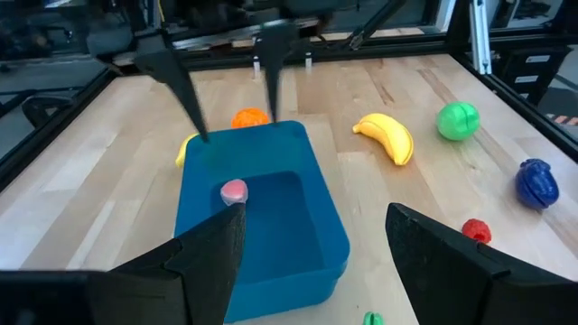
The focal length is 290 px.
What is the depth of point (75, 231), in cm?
31.2
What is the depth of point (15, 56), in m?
3.141
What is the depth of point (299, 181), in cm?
34.8
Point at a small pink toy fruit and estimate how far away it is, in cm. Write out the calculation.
Pixel: (234, 190)
Edge pixels: (220, 194), (246, 190)
Size in the image = sqrt((246 - 220)^2 + (194 - 190)^2) = 26 px
Real size: about 2.7 cm
Distance = focal length * real size / size in the image = 290 * 2.7 / 26 = 30.1 cm
